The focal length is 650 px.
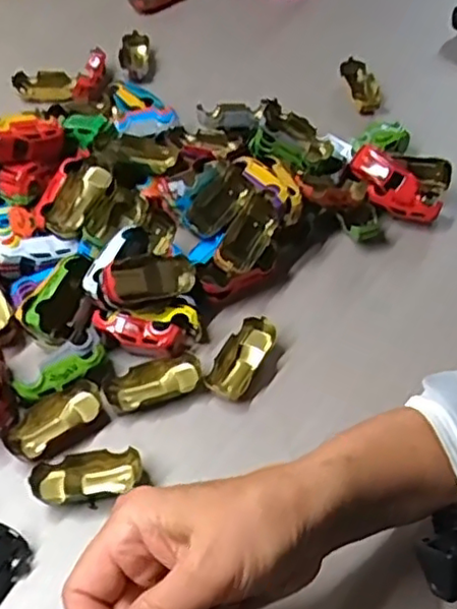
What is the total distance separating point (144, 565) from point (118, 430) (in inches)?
6.24

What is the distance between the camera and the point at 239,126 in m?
0.58

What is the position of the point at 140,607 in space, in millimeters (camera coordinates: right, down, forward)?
(-36, 126, 265)

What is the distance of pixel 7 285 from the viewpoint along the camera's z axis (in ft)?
1.64

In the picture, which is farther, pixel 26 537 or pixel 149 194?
pixel 149 194

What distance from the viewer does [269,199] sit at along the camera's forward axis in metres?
0.51

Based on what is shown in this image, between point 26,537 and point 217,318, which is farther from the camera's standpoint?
point 217,318

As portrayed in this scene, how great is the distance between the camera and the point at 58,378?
43.6 centimetres

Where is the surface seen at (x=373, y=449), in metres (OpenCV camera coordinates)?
(0.069, 0.070, 0.305)

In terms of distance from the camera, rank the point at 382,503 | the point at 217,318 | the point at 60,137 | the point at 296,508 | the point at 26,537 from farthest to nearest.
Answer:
1. the point at 60,137
2. the point at 217,318
3. the point at 26,537
4. the point at 382,503
5. the point at 296,508

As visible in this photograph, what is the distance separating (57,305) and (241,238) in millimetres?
142

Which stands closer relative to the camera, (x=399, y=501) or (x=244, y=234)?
(x=399, y=501)

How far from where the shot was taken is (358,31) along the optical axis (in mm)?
667

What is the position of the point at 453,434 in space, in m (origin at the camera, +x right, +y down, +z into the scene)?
(0.113, 0.065, 0.315)

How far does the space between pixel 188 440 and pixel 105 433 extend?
0.181ft

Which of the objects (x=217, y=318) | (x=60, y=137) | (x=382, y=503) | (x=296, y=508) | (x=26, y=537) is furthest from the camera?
(x=60, y=137)

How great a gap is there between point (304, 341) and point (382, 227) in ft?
0.44

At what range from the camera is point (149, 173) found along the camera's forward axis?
544mm

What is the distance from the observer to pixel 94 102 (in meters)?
0.63

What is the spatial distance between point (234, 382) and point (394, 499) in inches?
6.80

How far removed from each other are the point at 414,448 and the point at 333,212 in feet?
0.85

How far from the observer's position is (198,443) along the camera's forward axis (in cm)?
42.7

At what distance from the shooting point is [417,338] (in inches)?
18.92
